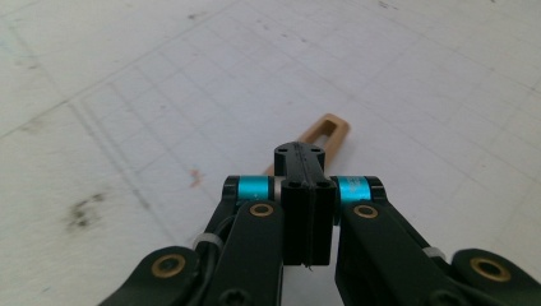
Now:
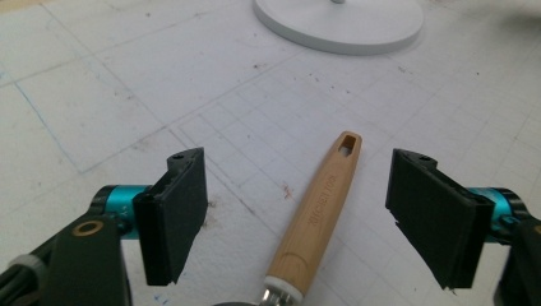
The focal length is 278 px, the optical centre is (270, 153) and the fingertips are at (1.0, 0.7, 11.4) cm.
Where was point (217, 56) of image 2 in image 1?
[147, 8]
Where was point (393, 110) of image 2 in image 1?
[361, 60]
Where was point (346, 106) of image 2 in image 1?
[297, 59]
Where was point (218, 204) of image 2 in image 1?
[107, 197]
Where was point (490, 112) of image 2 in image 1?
[501, 55]
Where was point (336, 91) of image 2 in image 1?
[288, 40]
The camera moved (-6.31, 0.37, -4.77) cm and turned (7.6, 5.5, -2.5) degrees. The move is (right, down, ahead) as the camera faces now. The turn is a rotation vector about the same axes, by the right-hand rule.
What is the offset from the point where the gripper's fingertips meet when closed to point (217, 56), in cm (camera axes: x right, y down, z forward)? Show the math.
Same point in image 1: (147, 8)
Lens distortion: small
Corrected for the turn = (147, 8) rotated by (-7.6, -5.5, 2.5) degrees = (128, 41)
Shift in x = 128 − 217 = -89 px
Pixels from centre = 128 − 270 = -142 px
Depth = (focal length × move right − pixels from centre × move ahead) / shift = (278 × (-6.31) − (-142) × (-4.77)) / (-89) = (-1754.18 − 677.34) / (-89) = -2431.52 / (-89) = 27.3 cm
Right of the camera = (x − centre x) × depth / focal length = (217 − 270) × 27.3 / 278 = -5.2 cm
Down from the camera = (y − centre y) × depth / focal length = (56 − 153) × 27.3 / 278 = -9.5 cm
Offset = (right, down, depth) − fingertips = (-5.2, -9.5, 27.3) − (1.0, 0.7, 11.4) = (-6.2, -10.2, 15.9) cm
Would closing now pinch that exact spot? no
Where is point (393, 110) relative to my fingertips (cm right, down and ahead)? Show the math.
Same point in image 1: (361, 60)
Lens distortion: small
Corrected for the turn = (361, 60) rotated by (-7.6, -5.5, 2.5) degrees = (333, 105)
Shift in x = 333 − 393 = -60 px
Pixels from centre = 333 − 270 = 63 px
Depth = (focal length × move right − pixels from centre × move ahead) / shift = (278 × (-6.31) − 63 × (-4.77)) / (-60) = (-1754.18 − (-300.51)) / (-60) = -1453.67 / (-60) = 24.2 cm
Right of the camera = (x − centre x) × depth / focal length = (393 − 270) × 24.2 / 278 = 10.7 cm
Down from the camera = (y − centre y) × depth / focal length = (110 − 153) × 24.2 / 278 = -3.7 cm
Offset = (right, down, depth) − fingertips = (10.7, -3.7, 24.2) − (1.0, 0.7, 11.4) = (9.7, -4.4, 12.8) cm
Would closing now pinch that exact spot? no
